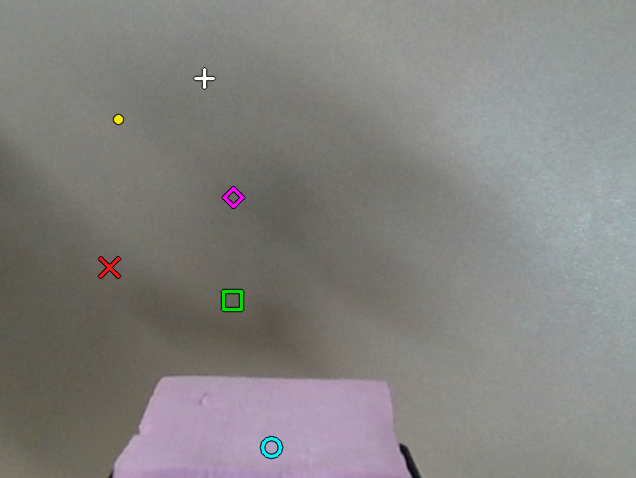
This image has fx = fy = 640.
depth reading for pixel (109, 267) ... 34 cm
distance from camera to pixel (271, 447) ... 13 cm
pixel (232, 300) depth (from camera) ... 33 cm
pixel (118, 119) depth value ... 33 cm
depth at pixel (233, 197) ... 33 cm
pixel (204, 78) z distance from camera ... 32 cm
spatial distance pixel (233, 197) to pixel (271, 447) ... 21 cm
